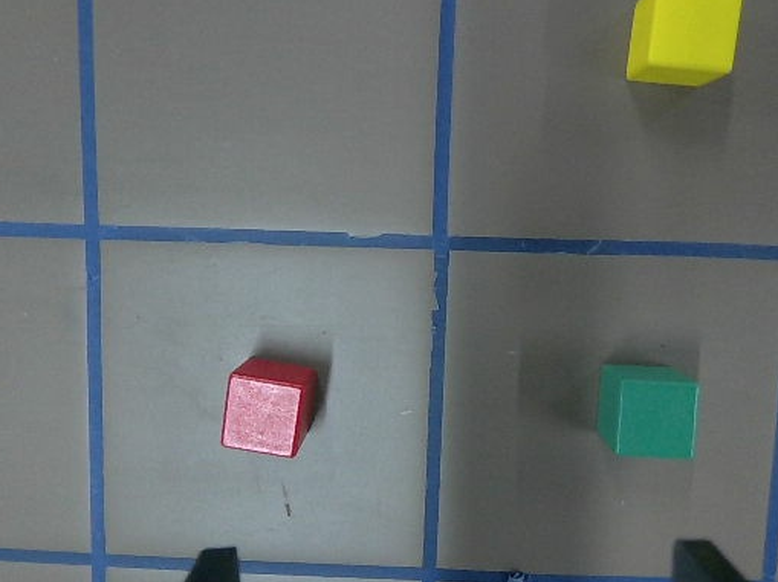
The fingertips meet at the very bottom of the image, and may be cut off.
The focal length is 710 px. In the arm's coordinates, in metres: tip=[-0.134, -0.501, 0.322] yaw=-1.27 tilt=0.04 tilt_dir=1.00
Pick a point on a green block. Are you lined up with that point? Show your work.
Green block: at (647, 402)
Going straight down, the gripper lands at: (430, 349)
Gap right in the image ≈ 0.133 m
Gap up in the image ≈ -0.028 m
Image right, in the arm's axes = (cos(yaw), sin(yaw)) = (cos(-1.27), sin(-1.27)) = (0.296, -0.955)
Image up, in the arm's axes = (-sin(yaw), cos(yaw)) = (0.955, 0.296)
Move = gap right * image right + gap up * image up = 0.133 * (0.296, -0.955) + (-0.028) * (0.955, 0.296) = (0.013, -0.135) m
Goal = tip + move = (-0.134, -0.501) + (0.013, -0.135) = (-0.121, -0.636) m
Length of the move = sqrt(0.013^2 + (-0.135)^2) = 0.136 m
Lined up (within 0.02 m)? 0.136 >= 0.02, so no
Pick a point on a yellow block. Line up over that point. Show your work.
Yellow block: at (685, 20)
Going straight down, the gripper lands at: (430, 349)
Gap right in the image ≈ 0.150 m
Gap up in the image ≈ 0.200 m
Image right, in the arm's axes = (cos(yaw), sin(yaw)) = (cos(-1.27), sin(-1.27)) = (0.296, -0.955)
Image up, in the arm's axes = (-sin(yaw), cos(yaw)) = (0.955, 0.296)
Move = gap right * image right + gap up * image up = 0.150 * (0.296, -0.955) + 0.200 * (0.955, 0.296) = (0.235, -0.084) m
Goal = tip + move = (-0.134, -0.501) + (0.235, -0.084) = (0.101, -0.585) m
Length of the move = sqrt(0.235^2 + (-0.084)^2) = 0.250 m
Lined up to begin with (within 0.02 m)? 0.250 >= 0.02, so no
